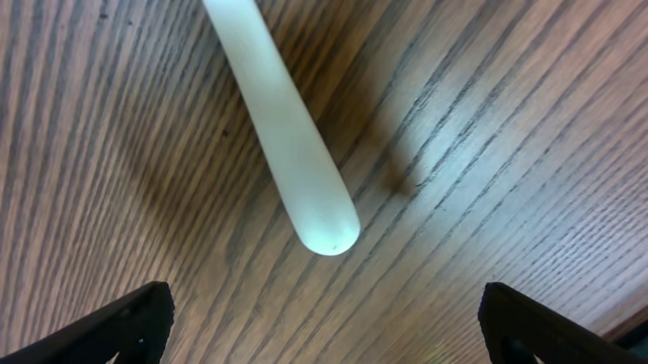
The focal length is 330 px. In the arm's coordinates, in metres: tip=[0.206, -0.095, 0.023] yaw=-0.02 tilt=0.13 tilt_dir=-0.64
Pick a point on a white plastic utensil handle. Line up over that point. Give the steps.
White plastic utensil handle: at (314, 192)
Spot straight below the gripper: (313, 245)
Gap right in the picture ≈ 0.001 m
Gap up in the picture ≈ 0.023 m
Picture right, in the arm's axes = (cos(yaw), sin(yaw)) = (cos(-0.02), sin(-0.02)) = (1.000, -0.020)
Picture up, in the arm's axes = (-sin(yaw), cos(yaw)) = (0.020, 1.000)
Move = gap right * picture right + gap up * picture up = 0.001 * (1.000, -0.020) + 0.023 * (0.020, 1.000) = (0.001, 0.023) m
New position = tip + move = (0.206, -0.095) + (0.001, 0.023) = (0.207, -0.072) m
Length of the move = sqrt(0.001^2 + 0.023^2) = 0.023 m
Lined up before moving (within 0.02 m)? 0.023 >= 0.02, so no
